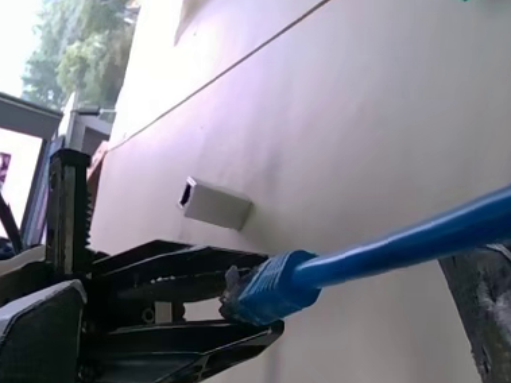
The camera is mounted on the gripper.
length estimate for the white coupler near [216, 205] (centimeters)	4.0
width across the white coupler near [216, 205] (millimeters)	21
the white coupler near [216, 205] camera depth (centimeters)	29.9
